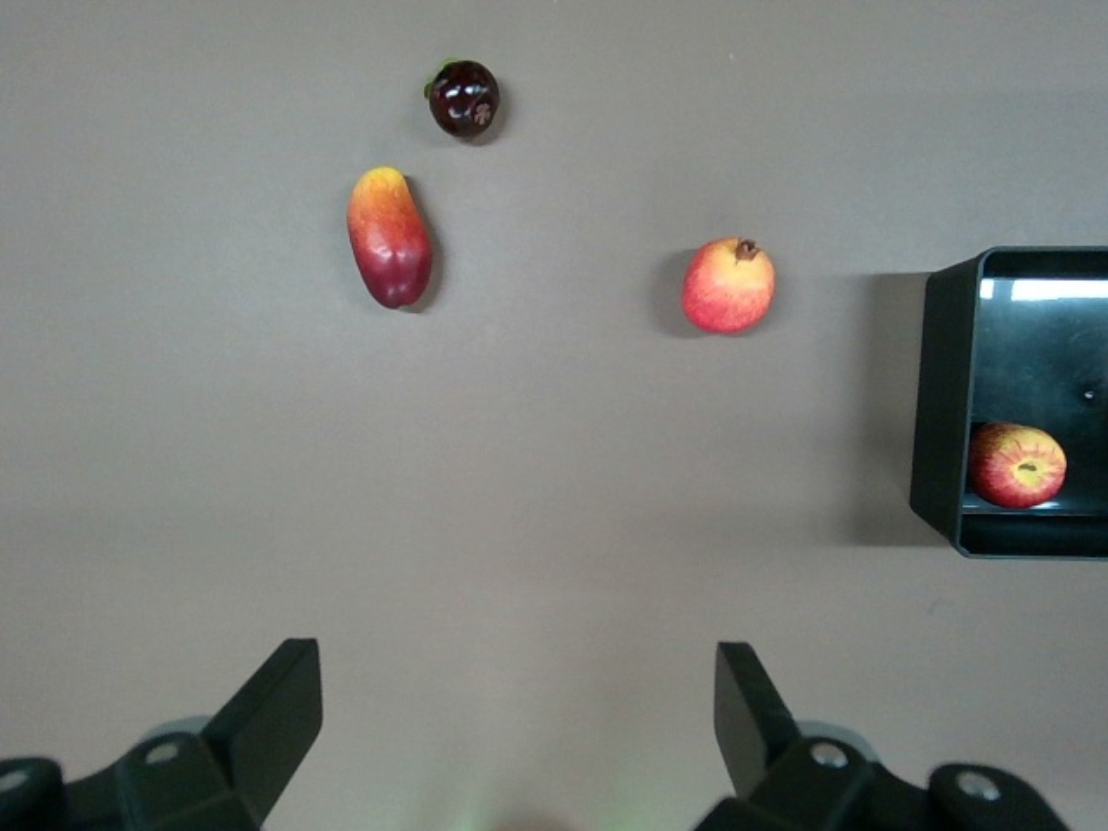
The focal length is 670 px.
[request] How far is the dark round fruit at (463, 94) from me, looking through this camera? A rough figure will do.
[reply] The dark round fruit at (463, 94) sits about 22 in away.
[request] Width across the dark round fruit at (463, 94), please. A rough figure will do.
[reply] 2 in, roughly.
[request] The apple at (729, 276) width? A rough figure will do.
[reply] About 3 in, judging by the image.
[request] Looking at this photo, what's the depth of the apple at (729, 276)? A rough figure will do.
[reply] The apple at (729, 276) sits about 21 in away.
